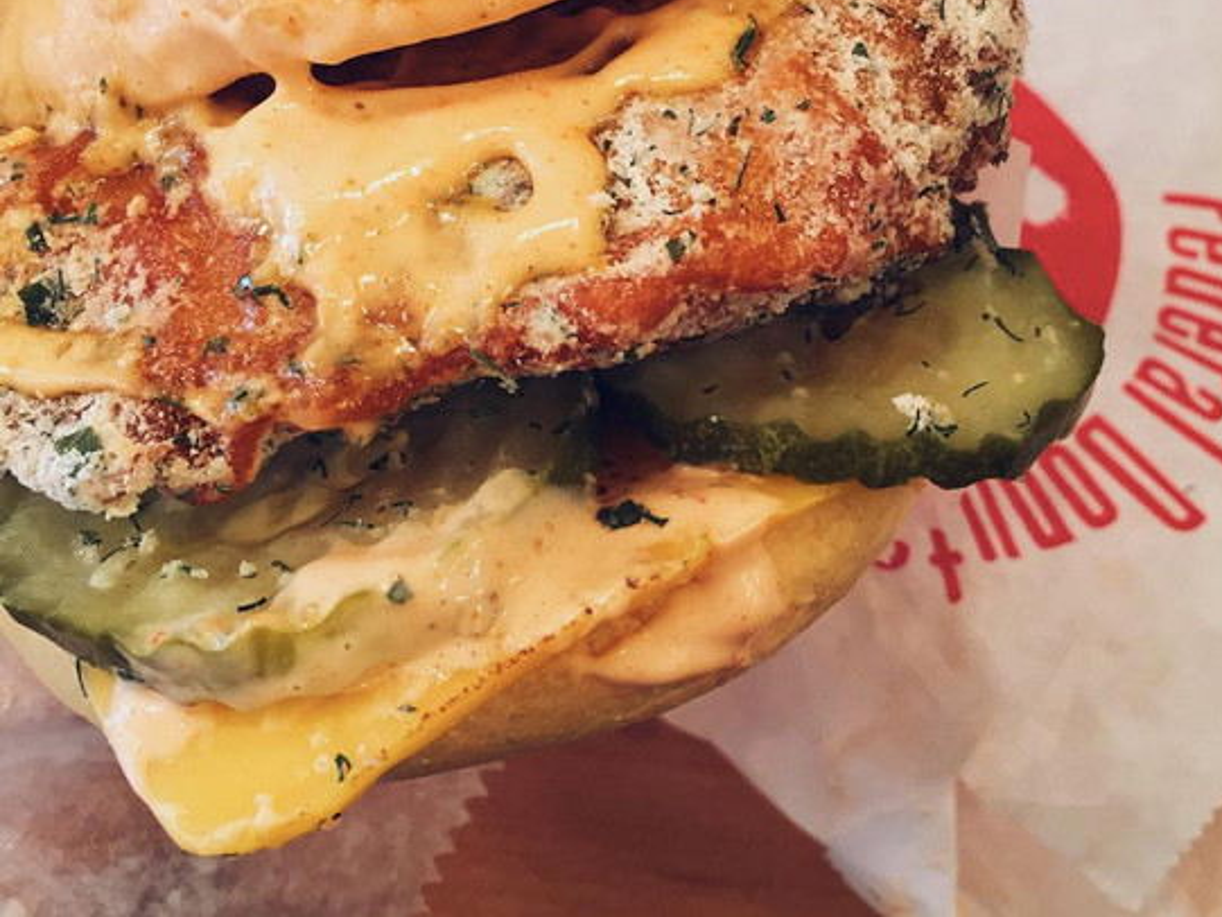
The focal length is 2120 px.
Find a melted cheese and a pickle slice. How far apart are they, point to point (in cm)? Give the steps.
Melted cheese: pixel (450, 678), depth ~ 20.7 cm
Pickle slice: pixel (882, 382), depth ~ 22.4 cm
Gap across the image ~ 5.2 cm
Depth gap = 22.4 - 20.7 = 1.7 cm
Distance = sqrt(gap across the image**2 + depth gap**2) = sqrt(5.2**2 + 1.7**2) = 5.5 cm
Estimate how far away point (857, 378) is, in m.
0.225
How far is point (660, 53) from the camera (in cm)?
20.7
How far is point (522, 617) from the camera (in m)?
0.209
